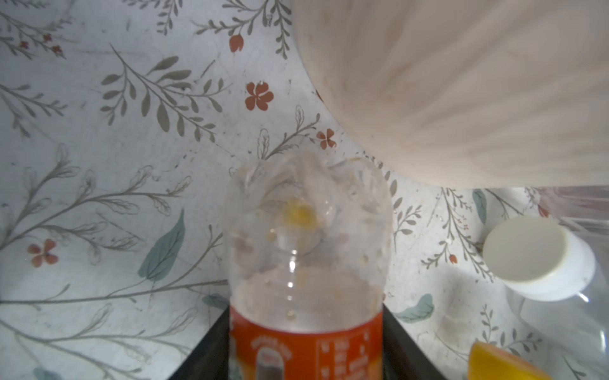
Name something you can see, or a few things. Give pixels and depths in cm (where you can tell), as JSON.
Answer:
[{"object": "orange-label bottle", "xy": [306, 256]}, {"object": "bin", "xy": [461, 85], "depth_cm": 5.9}]

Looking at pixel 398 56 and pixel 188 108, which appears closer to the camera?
pixel 398 56

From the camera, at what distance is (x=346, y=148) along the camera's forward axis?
129 millimetres

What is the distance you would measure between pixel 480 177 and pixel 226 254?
12.6 centimetres

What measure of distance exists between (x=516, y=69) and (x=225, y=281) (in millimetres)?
130

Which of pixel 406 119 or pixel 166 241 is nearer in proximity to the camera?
pixel 406 119

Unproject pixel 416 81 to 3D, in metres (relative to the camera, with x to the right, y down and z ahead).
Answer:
(0.035, -0.032, 0.068)

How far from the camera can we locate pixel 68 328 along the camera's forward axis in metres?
0.10

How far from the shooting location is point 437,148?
3.47 inches

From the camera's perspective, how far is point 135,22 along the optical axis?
0.11 metres

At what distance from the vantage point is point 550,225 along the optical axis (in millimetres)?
109

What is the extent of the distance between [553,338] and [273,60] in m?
0.25

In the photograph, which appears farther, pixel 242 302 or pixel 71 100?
pixel 71 100

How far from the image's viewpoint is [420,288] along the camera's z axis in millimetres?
131

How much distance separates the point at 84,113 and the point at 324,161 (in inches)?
4.87

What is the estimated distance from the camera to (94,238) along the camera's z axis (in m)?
0.10

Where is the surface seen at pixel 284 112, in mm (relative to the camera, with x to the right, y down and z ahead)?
(-11, -42, 124)

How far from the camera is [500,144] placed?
69mm
